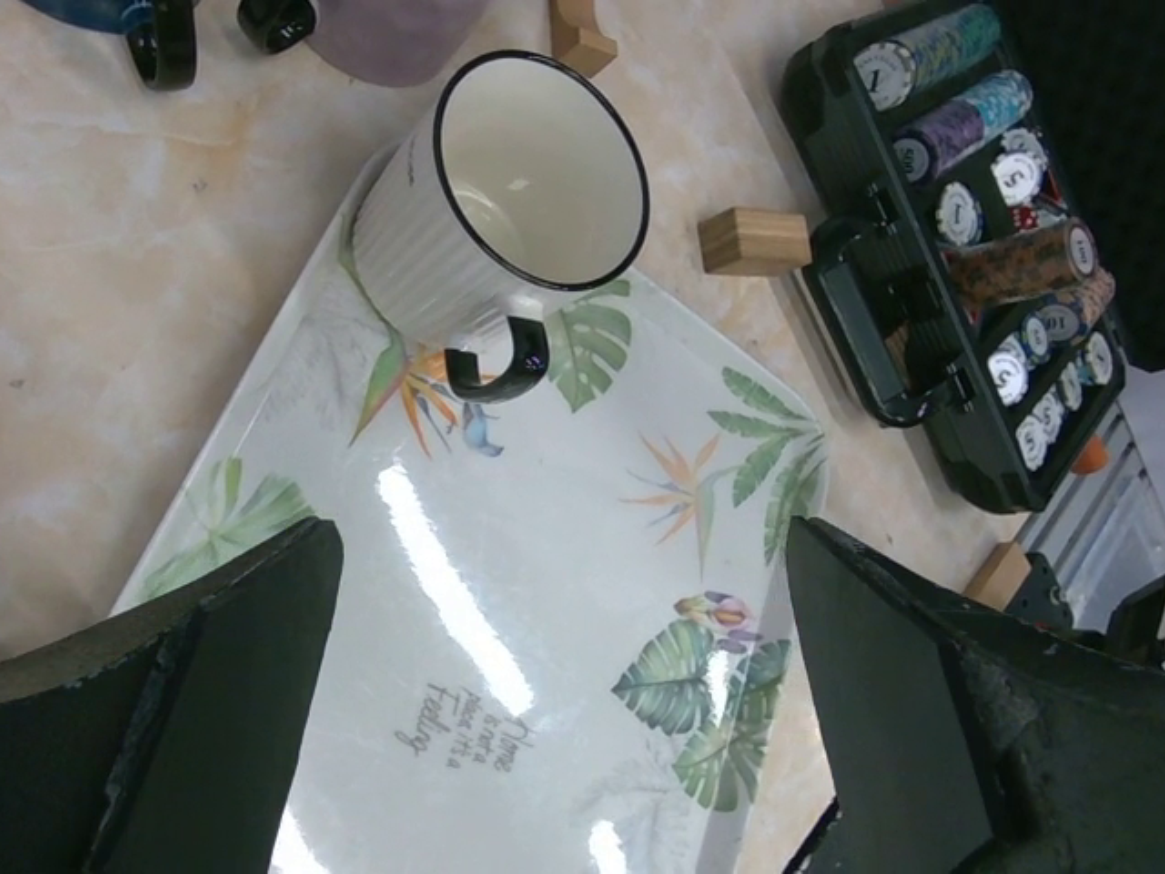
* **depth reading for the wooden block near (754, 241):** 43.6 centimetres
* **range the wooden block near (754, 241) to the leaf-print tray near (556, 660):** 24.9 centimetres
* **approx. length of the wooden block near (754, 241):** 6.5 centimetres
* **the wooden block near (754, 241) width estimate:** 3.7 centimetres
